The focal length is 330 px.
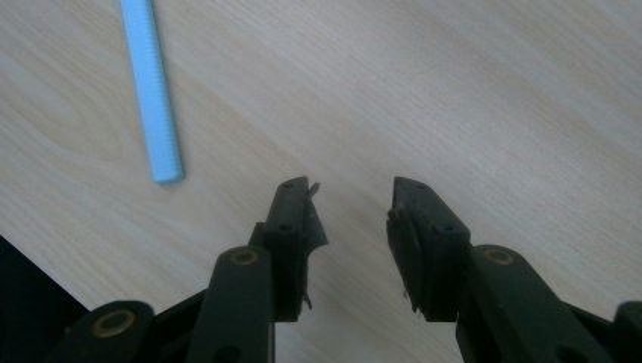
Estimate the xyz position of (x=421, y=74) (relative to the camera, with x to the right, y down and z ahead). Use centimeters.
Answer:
(4.1, -4.3, 13.4)

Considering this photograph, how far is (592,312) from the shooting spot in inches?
5.10

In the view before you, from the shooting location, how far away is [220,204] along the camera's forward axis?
0.14 m

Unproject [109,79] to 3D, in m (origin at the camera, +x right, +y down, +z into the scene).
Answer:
(-0.093, -0.045, 0.145)

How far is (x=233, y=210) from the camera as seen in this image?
141 mm

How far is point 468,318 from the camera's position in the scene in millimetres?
70

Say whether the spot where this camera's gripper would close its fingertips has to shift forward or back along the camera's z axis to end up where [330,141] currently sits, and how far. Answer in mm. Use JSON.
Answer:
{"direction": "forward", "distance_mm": 25}

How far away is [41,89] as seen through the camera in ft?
0.48

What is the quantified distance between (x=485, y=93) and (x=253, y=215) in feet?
0.35

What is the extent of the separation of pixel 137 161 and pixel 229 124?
4.5cm

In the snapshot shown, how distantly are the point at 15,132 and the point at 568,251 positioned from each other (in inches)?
9.59

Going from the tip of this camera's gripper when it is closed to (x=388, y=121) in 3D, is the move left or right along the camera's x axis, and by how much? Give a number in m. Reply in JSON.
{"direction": "right", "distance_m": 0.019}

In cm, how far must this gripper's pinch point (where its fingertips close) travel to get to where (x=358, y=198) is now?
2.5

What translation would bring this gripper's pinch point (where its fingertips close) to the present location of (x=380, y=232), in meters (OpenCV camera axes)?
(0.016, 0.015, 0.024)

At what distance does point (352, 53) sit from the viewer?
0.446ft

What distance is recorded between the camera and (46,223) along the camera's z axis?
5.84 inches

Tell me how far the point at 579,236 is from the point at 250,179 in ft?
0.44

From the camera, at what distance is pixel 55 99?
14.7 cm

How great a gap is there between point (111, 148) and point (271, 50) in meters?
0.08

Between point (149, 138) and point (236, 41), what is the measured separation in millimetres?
55

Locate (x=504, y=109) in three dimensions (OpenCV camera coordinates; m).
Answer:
(0.074, -0.029, 0.131)

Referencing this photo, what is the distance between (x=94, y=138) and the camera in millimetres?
146
